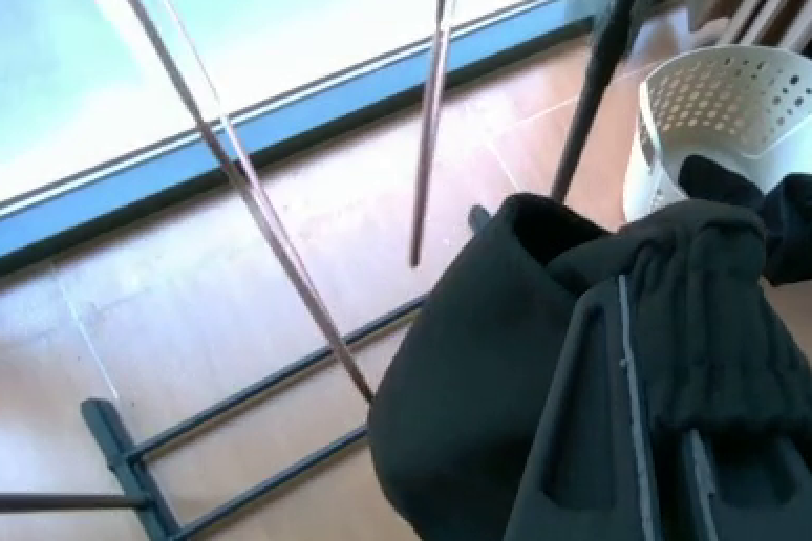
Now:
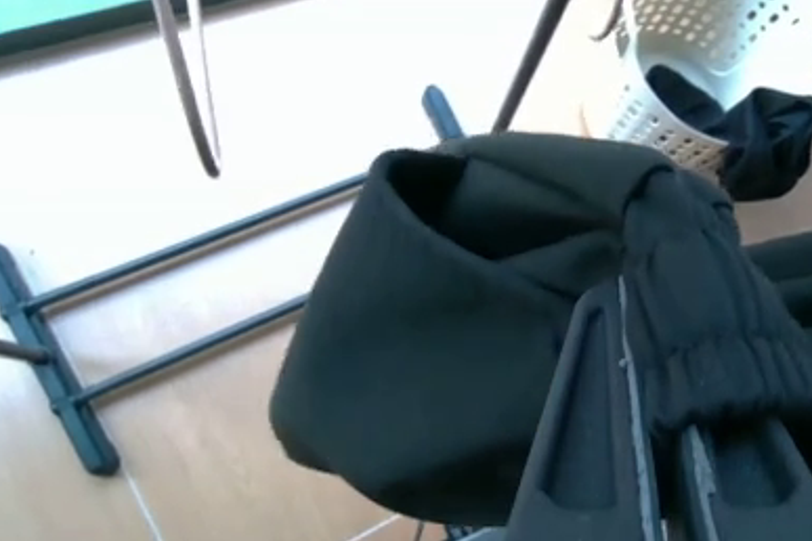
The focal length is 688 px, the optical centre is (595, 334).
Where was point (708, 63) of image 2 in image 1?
[740, 149]
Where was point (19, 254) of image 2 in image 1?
[123, 408]
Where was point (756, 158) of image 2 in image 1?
[794, 244]
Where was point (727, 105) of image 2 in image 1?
[764, 188]
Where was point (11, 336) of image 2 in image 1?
[117, 486]
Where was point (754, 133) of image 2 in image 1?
[789, 219]
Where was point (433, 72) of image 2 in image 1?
[478, 192]
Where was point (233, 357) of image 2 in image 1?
[313, 485]
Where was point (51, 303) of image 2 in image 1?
[150, 449]
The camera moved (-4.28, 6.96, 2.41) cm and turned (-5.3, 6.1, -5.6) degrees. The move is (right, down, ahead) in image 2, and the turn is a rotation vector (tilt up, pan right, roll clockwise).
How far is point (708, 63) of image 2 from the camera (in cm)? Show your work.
In image 1: (740, 149)
Lens distortion: small
Without the rotation = (740, 149) rotated by (5.3, -6.1, 5.6) degrees = (689, 95)
Disparity in y = 95 - 63 = 32 px
Pixels from centre = 95 - 334 = -239 px
Depth = (focal length · move down - pixels from centre · move ahead) / disparity = (688 · 6.96 - (-239) · 2.41) / 32 = (4788.48 - (-575.99)) / 32 = 5364.47 / 32 = 167.6 cm
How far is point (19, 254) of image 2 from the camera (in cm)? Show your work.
In image 1: (123, 408)
Lens distortion: too large to triangulate
Depth by eye ≈ 121.5 cm
